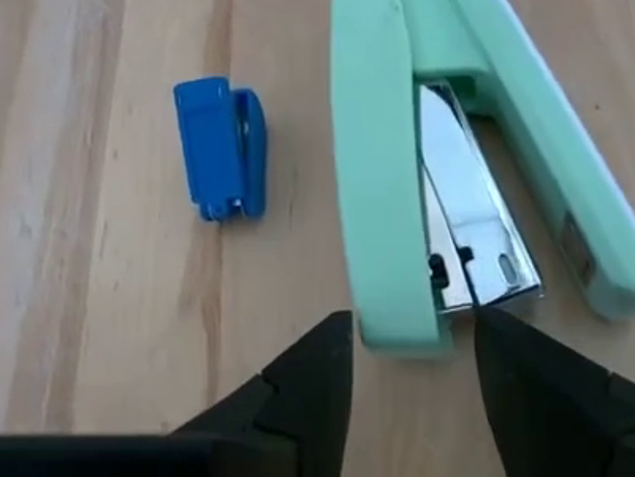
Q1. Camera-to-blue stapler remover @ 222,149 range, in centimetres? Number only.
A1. 14.7

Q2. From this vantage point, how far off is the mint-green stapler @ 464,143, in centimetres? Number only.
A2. 11.4

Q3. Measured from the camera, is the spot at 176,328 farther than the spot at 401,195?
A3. Yes.

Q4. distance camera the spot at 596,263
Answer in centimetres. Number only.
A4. 9.9

